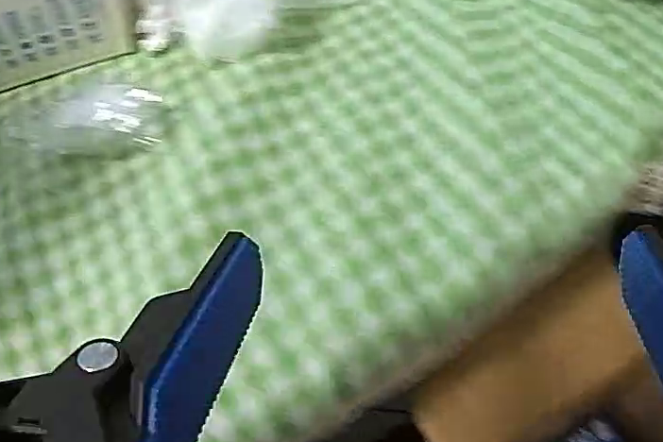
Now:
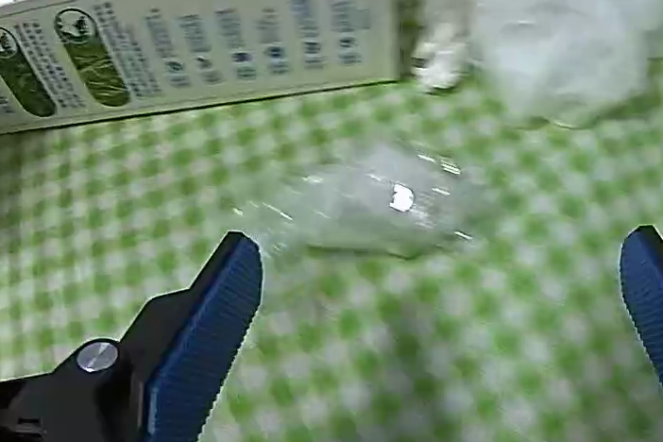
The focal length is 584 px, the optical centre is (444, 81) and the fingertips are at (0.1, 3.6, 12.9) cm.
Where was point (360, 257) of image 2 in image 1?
[91, 160]
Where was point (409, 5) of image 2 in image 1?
out of view
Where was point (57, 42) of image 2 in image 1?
out of view
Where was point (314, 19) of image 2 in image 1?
[63, 11]
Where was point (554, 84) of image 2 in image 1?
[221, 34]
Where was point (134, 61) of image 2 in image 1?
out of view
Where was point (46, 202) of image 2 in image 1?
out of view
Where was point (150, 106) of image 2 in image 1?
out of view
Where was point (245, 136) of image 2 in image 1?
[34, 103]
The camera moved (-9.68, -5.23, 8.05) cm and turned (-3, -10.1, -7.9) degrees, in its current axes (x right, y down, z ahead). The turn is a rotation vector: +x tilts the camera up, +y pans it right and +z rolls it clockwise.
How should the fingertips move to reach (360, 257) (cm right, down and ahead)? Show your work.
Same point in image 1: (91, 160)
Lens distortion: significant, but it mostly cancels in the depth
Without the rotation = (91, 160) rotated by (3, 10.1, 7.9) degrees = (215, 86)
Disparity in y = 86 − 257 = -171 px
Pixels from centre = 86 − 81 = 5 px
Depth = (focal length × move down − pixels from centre × move ahead) / disparity = (584 × (-5.23) − 5 × 8.05) / (-171) = (-3054.32 − 40.25) / (-171) = -3094.57 / (-171) = 18.1 cm
Right of the camera ≈ -2.7 cm
Down from the camera ≈ 5.7 cm
Offset = (right, down, depth) − fingertips = (-2.7, 5.7, 18.1) − (0.1, 3.6, 12.9) = (-2.8, 2.1, 5.2) cm
Is that point where the fingertips would close? no
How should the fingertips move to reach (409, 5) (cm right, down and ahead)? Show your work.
Same point in image 1: out of view, so can't triangulate
Depth ≈ 22.9 cm
Right of the camera = (x − centre x) × depth / focal length = (409 − 444) × 22.9 / 584 = -1.4 cm
Down from the camera = (y − centre y) × depth / focal length = (5 − 81) × 22.9 / 584 = -3.0 cm
Offset = (right, down, depth) − fingertips = (-1.4, -3.0, 22.9) − (0.1, 3.6, 12.9) = (-1.5, -6.6, 10.0) cm
Is that point where the fingertips would close? no
